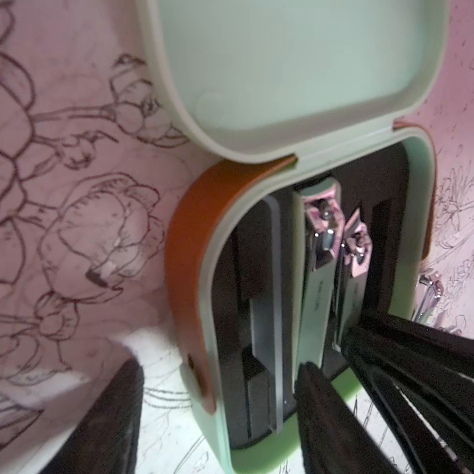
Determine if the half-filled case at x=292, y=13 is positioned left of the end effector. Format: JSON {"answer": false}
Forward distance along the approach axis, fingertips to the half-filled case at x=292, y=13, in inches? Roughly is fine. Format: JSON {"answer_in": 1}
